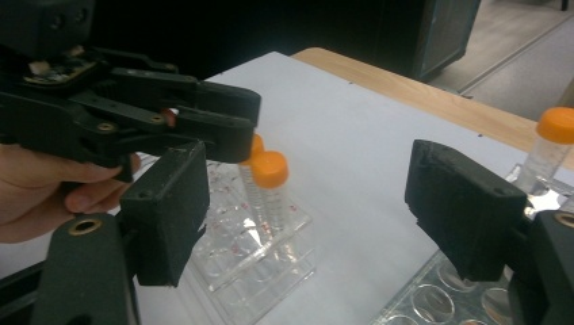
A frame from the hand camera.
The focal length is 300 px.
From the camera's viewpoint, is the point at [355, 64] closer in than the point at [108, 222]? Format: JSON
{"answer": false}
depth from camera for the point at [542, 88]
Answer in millimeters. Format: JSON
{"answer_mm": 1651}
What's the range from the camera to the point at [557, 130]? Answer in millimeters. Format: JSON
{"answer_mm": 159}
From where the camera sits, does the point at [446, 188] lie nearer than the point at [478, 150]? Format: JSON
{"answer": true}
What is the distance between the camera and the point at [295, 69]? Answer in millimeters. Format: JSON
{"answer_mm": 518}
Taking depth into account, what's the distance between the point at [478, 150] and the point at [295, 69]? Answer in millimeters. Format: JSON
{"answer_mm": 314}
